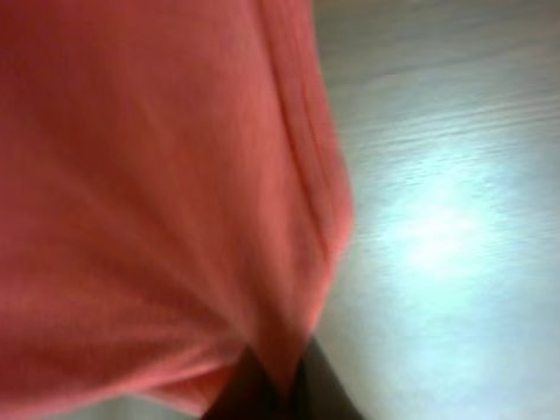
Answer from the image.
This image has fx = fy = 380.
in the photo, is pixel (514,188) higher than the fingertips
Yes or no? yes
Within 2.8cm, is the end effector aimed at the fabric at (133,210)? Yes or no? no
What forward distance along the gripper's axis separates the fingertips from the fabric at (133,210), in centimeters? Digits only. 5.9
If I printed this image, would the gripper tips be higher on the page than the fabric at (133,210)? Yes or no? no
